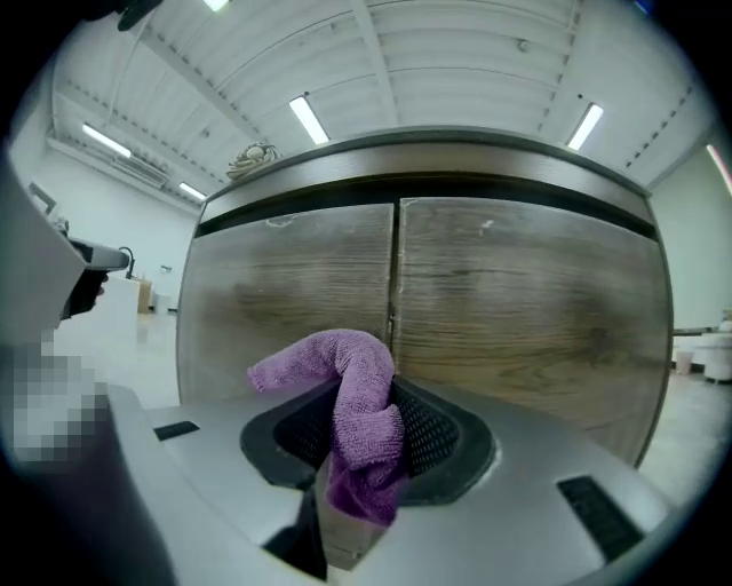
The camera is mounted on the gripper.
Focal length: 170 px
[request] Say which is more distant from the camera: the point at (355,167) or the purple cloth.
[reply] Ranking the point at (355,167) and the purple cloth by depth, the farther comes out as the point at (355,167).
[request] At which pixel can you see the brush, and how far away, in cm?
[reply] This image doesn't seem to have a brush in it.
[request] Find the real distance, not the image one, between the point at (478,215) and the point at (392,181). Roughly is fine.
[reply] The Euclidean distance from the point at (478,215) to the point at (392,181) measures 8 cm.
